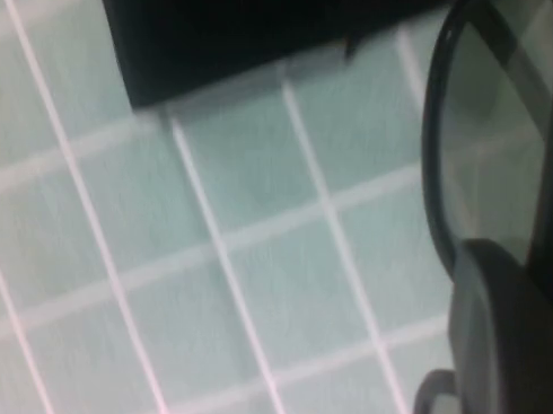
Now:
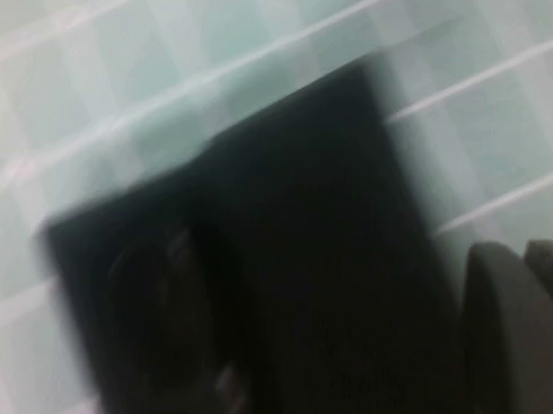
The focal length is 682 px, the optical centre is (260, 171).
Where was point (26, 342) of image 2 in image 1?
out of view
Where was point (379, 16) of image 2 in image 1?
out of view
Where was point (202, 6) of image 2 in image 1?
out of view
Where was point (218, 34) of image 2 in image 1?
out of view
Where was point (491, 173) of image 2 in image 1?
out of view
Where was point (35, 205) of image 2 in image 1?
out of view
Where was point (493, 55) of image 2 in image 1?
out of view
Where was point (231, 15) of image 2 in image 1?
out of view
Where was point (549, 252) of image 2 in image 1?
on the gripper
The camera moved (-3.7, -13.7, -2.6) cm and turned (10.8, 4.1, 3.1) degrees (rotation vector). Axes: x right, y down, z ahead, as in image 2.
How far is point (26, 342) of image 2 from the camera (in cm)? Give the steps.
Match in image 1: out of view, so can't triangulate
Estimated depth ~ 26.9 cm
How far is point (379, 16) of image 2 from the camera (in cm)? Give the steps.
Match in image 1: out of view, so can't triangulate
Estimated depth ~ 27.8 cm
